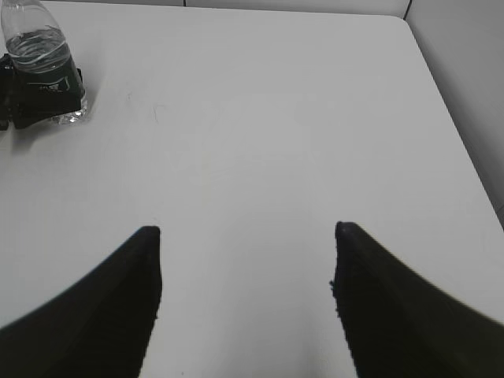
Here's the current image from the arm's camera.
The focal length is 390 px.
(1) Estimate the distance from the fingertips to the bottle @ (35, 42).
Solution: 40.0 cm
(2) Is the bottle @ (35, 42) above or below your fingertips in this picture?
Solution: above
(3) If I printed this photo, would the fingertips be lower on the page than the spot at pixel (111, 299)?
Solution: no
